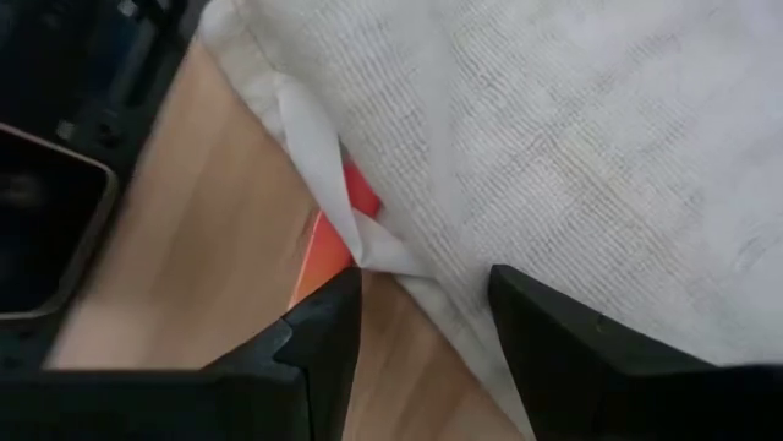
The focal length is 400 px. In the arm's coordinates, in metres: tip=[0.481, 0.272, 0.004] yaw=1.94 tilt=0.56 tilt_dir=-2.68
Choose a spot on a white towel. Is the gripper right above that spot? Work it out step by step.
White towel: pixel (558, 126)
Going straight down, the gripper lands at: (427, 287)
Gap right in the image ≈ 0.038 m
Gap up in the image ≈ 0.044 m
Image right, in the arm's axes = (cos(yaw), sin(yaw)) = (cos(1.94), sin(1.94)) = (-0.361, 0.933)
Image up, in the arm's axes = (-sin(yaw), cos(yaw)) = (-0.933, -0.361)
Move = gap right × image right + gap up × image up = 0.038 × (-0.361, 0.933) + 0.044 × (-0.933, -0.361) = (-0.055, 0.020) m
Target = tip + move = (0.481, 0.272) + (-0.055, 0.020) = (0.426, 0.292) m
Distance to move = √((-0.055)² + 0.020²) = 0.059 m
Lined up (within 0.02 m)? 0.059 ≥ 0.02, so no
